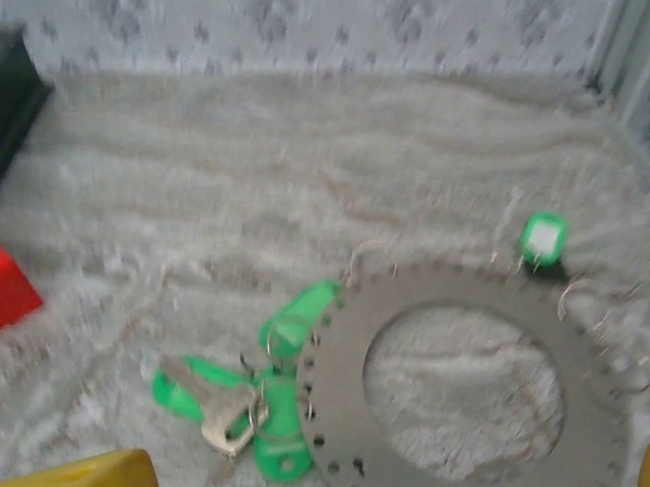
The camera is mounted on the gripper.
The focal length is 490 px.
Q1. Is the straight-line separation between the red block located at 9,285 and the gripper's fingertips at most 20 inches?
A1. yes

Q2. Which horizontal direction does the red block located at 9,285 take toward the keys located at 260,404 in this image, right or left?
A2. right

Q3. In image coordinates, must the red block located at 9,285 move up or down to reach the keys located at 260,404?
A3. down

Q4. would the gripper's fingertips end up beyond the keys located at 260,404 after going 5.8 inches forward?
A4. yes

